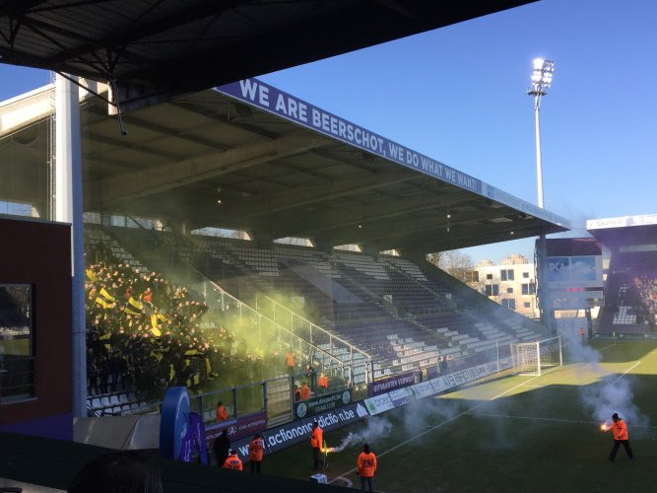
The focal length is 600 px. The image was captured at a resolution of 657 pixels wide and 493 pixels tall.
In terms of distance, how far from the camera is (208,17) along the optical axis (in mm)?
8335

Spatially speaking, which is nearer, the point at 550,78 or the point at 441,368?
the point at 441,368

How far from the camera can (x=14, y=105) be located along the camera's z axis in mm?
16912

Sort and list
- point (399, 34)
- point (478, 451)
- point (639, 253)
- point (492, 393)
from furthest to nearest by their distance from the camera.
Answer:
point (639, 253)
point (492, 393)
point (478, 451)
point (399, 34)

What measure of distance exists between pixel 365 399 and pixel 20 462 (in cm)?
2037

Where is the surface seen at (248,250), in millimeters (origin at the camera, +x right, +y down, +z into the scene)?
(-4934, 275, 37146)

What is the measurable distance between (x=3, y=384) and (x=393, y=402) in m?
16.6

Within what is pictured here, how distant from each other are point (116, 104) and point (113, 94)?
0.56 ft

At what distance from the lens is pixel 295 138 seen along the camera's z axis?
22.3 m

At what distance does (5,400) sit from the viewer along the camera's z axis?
11103 millimetres

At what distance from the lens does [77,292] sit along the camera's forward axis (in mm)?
14674

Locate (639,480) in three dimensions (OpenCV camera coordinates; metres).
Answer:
(7.61, 5.72, 14.64)

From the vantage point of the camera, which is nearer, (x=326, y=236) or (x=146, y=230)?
(x=146, y=230)

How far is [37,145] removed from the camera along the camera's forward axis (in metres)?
17.8

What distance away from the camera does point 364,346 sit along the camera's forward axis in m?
32.9

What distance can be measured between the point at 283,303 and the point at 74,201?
17962mm

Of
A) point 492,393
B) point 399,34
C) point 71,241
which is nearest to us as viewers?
point 399,34

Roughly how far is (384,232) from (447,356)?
46.5 ft

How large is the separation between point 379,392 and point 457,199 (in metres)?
15.6

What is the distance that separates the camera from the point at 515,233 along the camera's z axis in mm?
51934

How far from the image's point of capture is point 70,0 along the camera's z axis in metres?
8.22

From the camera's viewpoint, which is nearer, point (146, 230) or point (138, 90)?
point (138, 90)

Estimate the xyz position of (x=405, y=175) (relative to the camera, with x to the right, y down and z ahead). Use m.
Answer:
(3.67, -3.41, 28.63)
